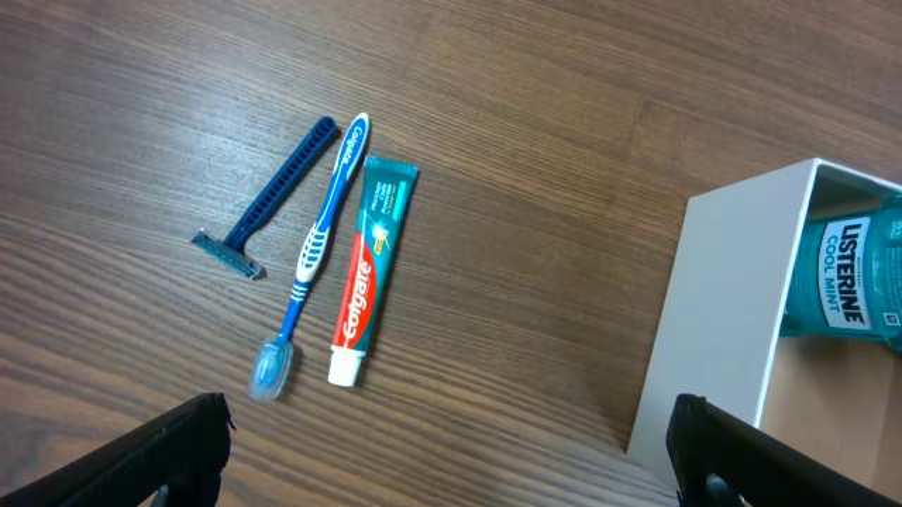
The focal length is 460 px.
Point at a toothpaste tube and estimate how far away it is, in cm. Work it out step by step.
Location: (389, 176)
Endpoints: (337, 385), (393, 161)
Size in pixels = √((393 - 337)² + (385 - 161)²) = 231 px
Real size ≈ 14.4 cm
Distance = focal length × real size / size in pixels = 460 × 14.4 / 231 = 28.7 cm
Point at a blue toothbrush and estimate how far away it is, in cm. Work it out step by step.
Location: (276, 351)
Endpoints: (261, 398), (357, 115)
Size in pixels = √((357 - 261)² + (398 - 115)²) = 299 px
Real size ≈ 18.4 cm
Distance = focal length × real size / size in pixels = 460 × 18.4 / 299 = 28.3 cm
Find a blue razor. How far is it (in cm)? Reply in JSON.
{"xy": [227, 251], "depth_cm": 27.6}
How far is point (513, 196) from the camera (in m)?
0.31
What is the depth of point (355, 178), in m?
0.30
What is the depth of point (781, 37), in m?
0.34
